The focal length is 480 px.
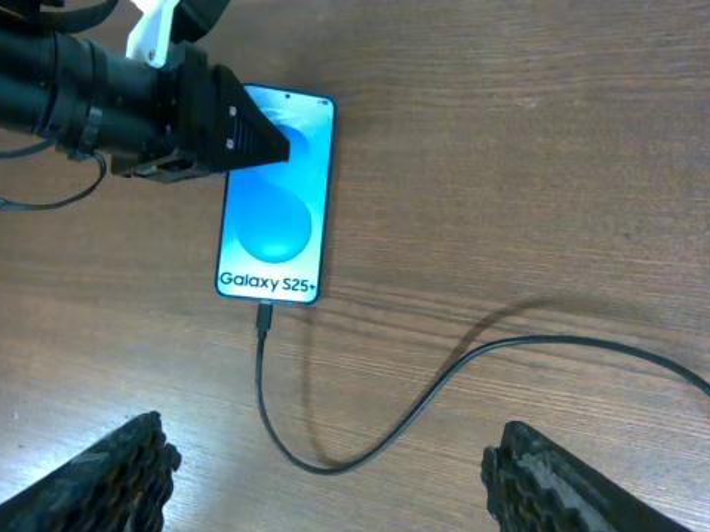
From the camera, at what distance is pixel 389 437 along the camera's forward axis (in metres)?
0.331

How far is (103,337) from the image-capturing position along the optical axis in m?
0.432

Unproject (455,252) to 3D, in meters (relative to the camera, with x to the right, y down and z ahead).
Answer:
(0.068, -0.009, 0.332)

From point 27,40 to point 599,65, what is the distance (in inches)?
12.97

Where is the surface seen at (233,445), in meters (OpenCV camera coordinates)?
(-0.096, 0.141, 0.373)

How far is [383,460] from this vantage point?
0.332 meters

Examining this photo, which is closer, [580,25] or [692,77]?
[692,77]

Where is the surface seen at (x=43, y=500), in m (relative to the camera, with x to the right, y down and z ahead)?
(-0.040, 0.030, 0.059)

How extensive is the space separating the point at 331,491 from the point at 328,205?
209 millimetres

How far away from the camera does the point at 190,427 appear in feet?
1.274

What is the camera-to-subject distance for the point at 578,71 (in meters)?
0.320

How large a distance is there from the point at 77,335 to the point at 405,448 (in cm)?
32.3

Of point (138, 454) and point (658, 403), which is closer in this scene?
point (138, 454)

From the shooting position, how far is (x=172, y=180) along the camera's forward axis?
314 mm

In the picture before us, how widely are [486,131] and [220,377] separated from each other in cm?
27.5

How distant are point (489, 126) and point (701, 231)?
0.142 meters

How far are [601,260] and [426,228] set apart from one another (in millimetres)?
111

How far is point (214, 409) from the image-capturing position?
0.382 meters

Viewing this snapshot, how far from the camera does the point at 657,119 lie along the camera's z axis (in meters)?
0.301

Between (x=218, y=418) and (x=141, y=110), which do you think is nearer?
(x=141, y=110)

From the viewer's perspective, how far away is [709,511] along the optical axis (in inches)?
10.60

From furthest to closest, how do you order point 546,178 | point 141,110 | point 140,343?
point 140,343, point 546,178, point 141,110

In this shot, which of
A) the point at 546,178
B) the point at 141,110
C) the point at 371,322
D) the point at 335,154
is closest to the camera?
the point at 141,110
